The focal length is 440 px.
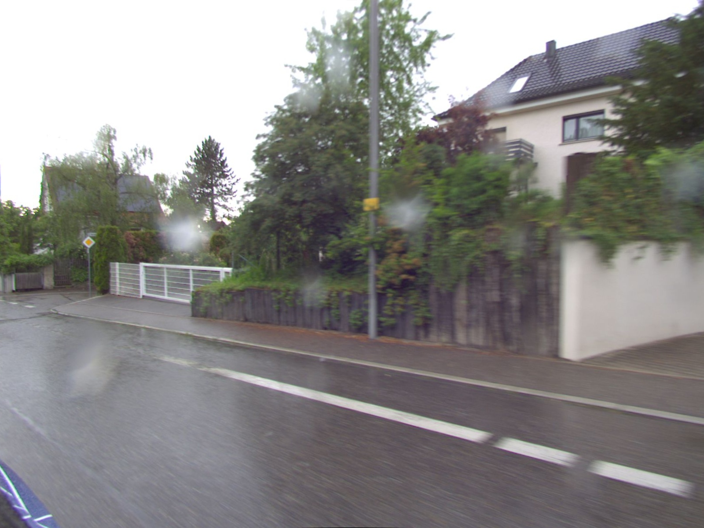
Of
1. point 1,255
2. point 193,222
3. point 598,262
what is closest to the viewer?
point 598,262

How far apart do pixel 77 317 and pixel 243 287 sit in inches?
298

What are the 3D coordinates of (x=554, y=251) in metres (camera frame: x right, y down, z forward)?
(2.79, -0.17, 6.01)

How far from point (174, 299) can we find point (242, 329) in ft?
23.8

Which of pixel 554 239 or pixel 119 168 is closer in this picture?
pixel 554 239

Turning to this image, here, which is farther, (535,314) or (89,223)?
(89,223)

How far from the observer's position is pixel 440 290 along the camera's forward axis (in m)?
7.20

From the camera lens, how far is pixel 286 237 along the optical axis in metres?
9.86

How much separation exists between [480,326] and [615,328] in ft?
5.94

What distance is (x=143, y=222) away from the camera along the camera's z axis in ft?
107

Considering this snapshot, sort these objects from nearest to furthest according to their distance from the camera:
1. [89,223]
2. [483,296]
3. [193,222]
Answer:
[483,296] → [89,223] → [193,222]

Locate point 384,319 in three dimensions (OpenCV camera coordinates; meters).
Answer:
(0.60, 0.98, 8.04)

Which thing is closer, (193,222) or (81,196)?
(81,196)

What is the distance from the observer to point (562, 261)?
5963 mm

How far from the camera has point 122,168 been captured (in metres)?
31.7

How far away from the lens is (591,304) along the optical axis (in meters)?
5.81

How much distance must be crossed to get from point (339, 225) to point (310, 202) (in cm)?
84

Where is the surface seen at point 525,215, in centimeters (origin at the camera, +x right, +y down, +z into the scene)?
(264, -71, 664)

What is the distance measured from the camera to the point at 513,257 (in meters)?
6.41

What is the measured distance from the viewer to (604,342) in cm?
593

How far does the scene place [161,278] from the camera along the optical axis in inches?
665

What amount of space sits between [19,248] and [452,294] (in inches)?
1384

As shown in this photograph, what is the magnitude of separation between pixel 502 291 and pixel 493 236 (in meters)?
0.81
